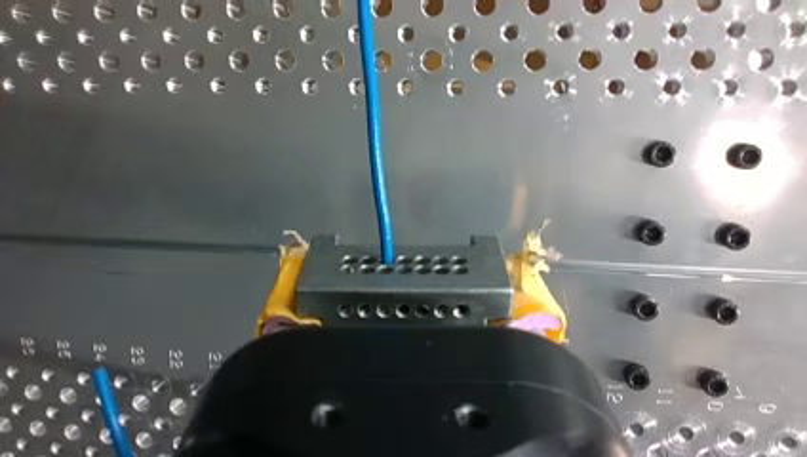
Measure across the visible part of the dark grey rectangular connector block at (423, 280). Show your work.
Real size: about 4.1 cm
Edges: (299, 280), (509, 280)
Size in pixels = 509 - 299 = 210 px
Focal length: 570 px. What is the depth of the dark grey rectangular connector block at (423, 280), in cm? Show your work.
Depth = focal length * real size / size in pixels = 570 * 4.1 / 210 = 11.1 cm
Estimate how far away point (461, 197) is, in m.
0.237
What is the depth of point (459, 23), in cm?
22.4
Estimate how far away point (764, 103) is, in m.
0.223
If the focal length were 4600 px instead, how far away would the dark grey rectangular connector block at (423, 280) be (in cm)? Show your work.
Depth = focal length * real size / size in pixels = 4600 * 4.1 / 210 = 89.8 cm
